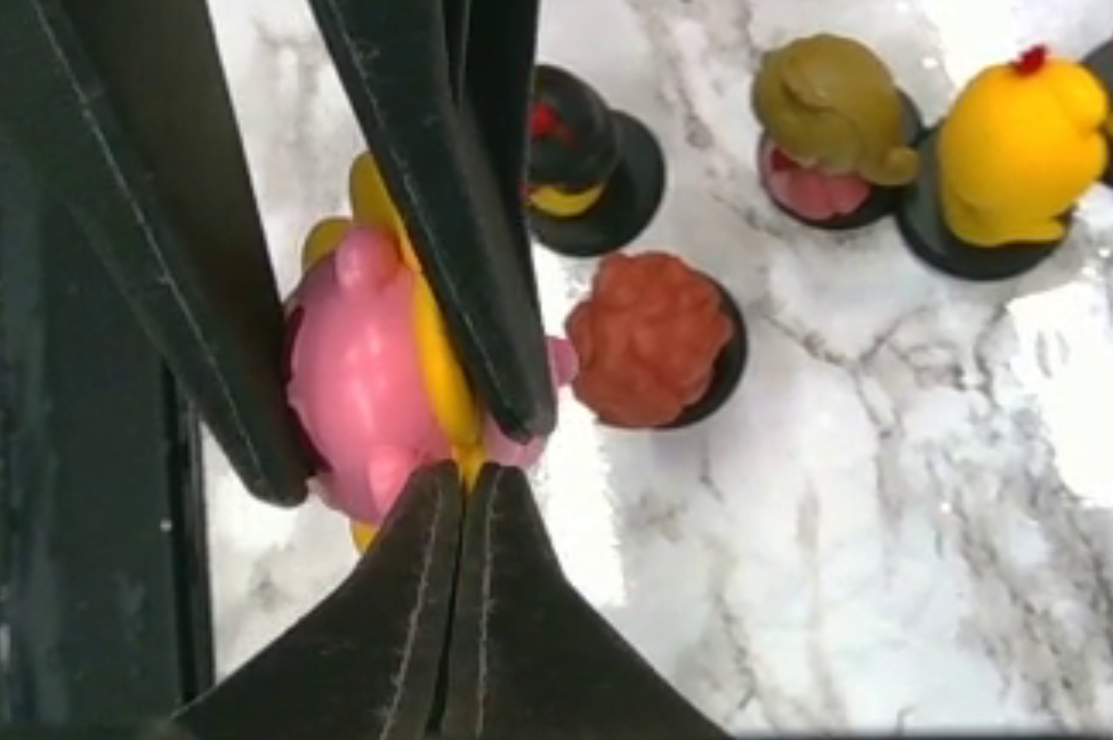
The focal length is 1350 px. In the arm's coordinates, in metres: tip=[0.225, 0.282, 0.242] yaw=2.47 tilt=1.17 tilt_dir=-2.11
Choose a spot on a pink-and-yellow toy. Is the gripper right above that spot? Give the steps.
Pink-and-yellow toy: at (385, 399)
Going straight down, the gripper lands at: (764, 611)
Error right in the picture: about -0.008 m
Error up in the picture: about 0.010 m
Picture right, in the arm's axes = (cos(yaw), sin(yaw)) = (cos(2.47), sin(2.47)) = (-0.783, 0.622)
Picture up, in the arm's axes = (-sin(yaw), cos(yaw)) = (-0.622, -0.783)
Move = error right * picture right + error up * picture up = -0.008 * (-0.783, 0.622) + 0.010 * (-0.622, -0.783) = (0.000, -0.013) m
Goal = tip + move = (0.225, 0.282) + (0.000, -0.013) = (0.225, 0.269) m
Distance to move = sqrt(0.000^2 + (-0.013)^2) = 0.013 m
Lined up (within 0.02 m)? 0.013 < 0.02, so yes
